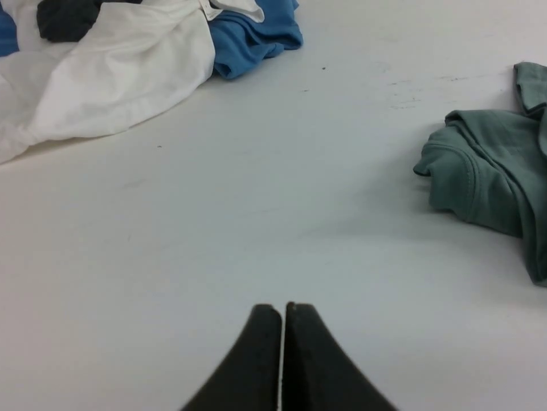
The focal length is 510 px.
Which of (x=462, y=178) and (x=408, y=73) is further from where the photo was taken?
(x=408, y=73)

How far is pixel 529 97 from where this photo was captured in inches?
16.28

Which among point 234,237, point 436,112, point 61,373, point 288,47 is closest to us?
point 61,373

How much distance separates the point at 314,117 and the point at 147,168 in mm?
141

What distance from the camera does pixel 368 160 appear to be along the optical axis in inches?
14.83

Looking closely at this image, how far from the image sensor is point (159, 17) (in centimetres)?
40.3

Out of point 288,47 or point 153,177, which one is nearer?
point 153,177

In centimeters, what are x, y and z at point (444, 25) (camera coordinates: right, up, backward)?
(17.9, 18.7, -54.3)

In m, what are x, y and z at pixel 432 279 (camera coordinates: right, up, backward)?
(0.090, -0.042, -0.291)

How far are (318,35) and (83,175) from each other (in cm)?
29.1

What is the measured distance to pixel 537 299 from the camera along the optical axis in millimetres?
279

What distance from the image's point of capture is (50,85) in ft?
1.22

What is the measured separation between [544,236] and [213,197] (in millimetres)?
203

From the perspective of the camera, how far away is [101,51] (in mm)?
390

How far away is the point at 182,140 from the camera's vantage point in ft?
1.33

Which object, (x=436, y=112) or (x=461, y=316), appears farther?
(x=436, y=112)

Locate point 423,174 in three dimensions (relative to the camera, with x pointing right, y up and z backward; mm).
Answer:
(103, 21, -355)

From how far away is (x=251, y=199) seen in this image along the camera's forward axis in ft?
1.15

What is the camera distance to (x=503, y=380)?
0.800 feet

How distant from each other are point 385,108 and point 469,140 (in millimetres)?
95

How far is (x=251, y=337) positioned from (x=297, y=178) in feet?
0.89

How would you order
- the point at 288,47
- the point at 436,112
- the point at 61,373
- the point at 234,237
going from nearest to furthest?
the point at 61,373, the point at 234,237, the point at 436,112, the point at 288,47

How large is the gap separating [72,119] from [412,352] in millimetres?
285
